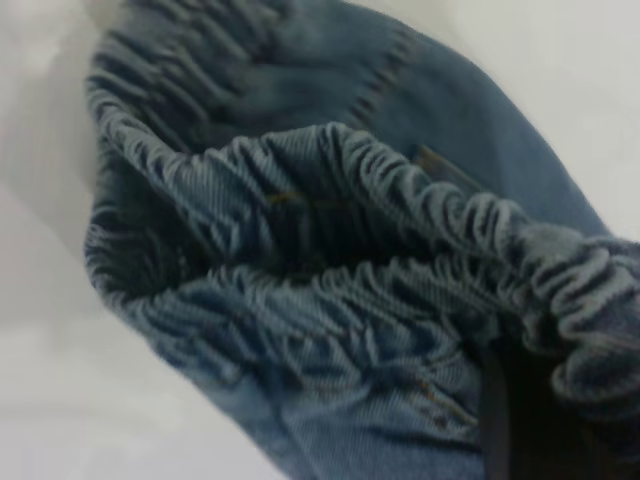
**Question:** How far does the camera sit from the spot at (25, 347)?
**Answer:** 199 millimetres

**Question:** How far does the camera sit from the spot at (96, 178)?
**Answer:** 198 millimetres

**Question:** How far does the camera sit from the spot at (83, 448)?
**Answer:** 220 millimetres

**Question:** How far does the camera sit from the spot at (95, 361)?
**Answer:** 215 millimetres

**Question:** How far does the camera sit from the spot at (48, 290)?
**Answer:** 199 millimetres

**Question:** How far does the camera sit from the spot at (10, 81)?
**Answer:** 178 millimetres

